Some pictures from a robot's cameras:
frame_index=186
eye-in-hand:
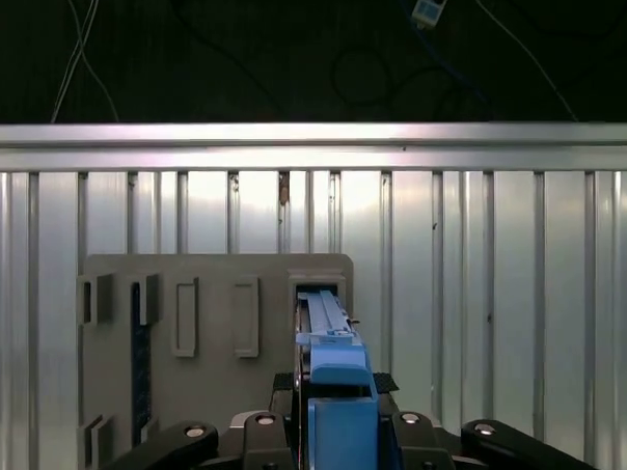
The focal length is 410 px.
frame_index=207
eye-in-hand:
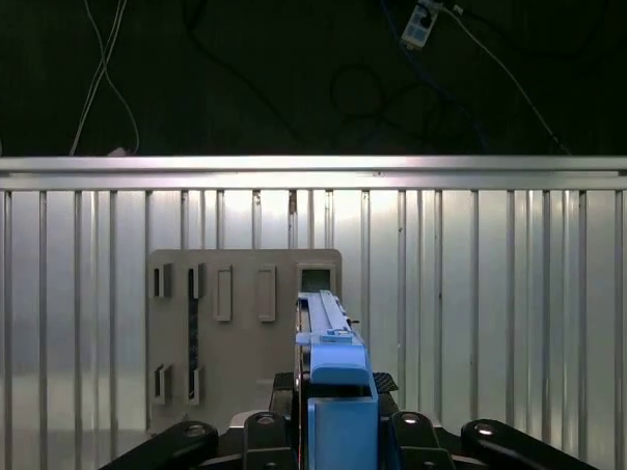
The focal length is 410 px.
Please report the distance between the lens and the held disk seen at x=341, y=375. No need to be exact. About 122 millimeters.
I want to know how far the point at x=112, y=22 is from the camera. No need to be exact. About 1283 millimeters.
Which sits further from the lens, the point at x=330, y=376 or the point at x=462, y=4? The point at x=462, y=4.
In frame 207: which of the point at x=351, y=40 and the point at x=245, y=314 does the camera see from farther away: The point at x=351, y=40.
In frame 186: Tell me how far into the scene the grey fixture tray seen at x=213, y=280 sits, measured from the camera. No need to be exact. About 310 millimeters.
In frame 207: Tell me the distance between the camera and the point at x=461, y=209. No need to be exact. About 452 millimeters.
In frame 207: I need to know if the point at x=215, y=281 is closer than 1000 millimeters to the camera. Yes.
